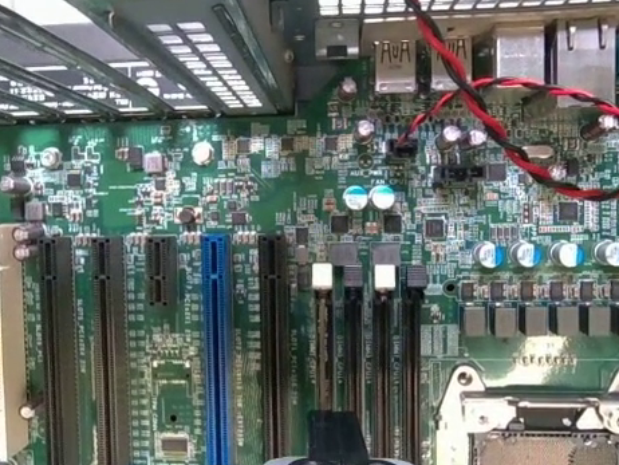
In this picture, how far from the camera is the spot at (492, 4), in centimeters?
Its depth is about 14.7 cm.
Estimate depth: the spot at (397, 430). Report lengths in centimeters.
Maybe 19.3 cm.
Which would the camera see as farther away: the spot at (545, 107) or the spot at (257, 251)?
The spot at (257, 251) is farther.
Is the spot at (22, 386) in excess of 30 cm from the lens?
nope
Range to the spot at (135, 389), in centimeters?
Close to 19.9 cm.
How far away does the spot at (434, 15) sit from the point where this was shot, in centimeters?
The depth is 15.1 cm.
